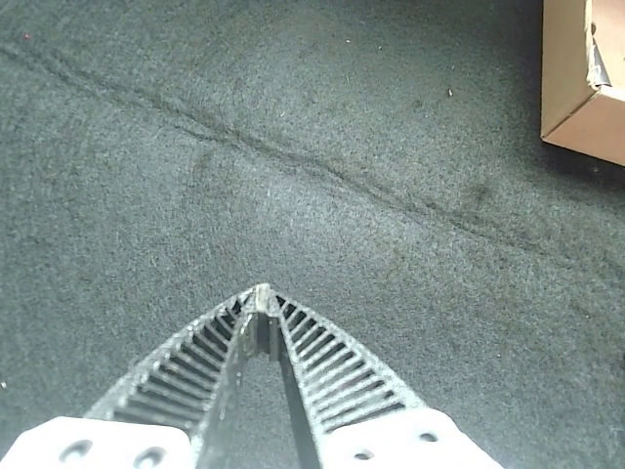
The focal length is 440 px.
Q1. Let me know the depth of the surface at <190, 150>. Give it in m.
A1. 0.187

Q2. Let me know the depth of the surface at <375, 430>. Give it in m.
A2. 0.081

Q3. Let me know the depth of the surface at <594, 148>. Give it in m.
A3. 0.217

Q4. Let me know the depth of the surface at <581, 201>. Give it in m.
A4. 0.212

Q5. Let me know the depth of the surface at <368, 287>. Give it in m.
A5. 0.177

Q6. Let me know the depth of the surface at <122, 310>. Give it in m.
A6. 0.159

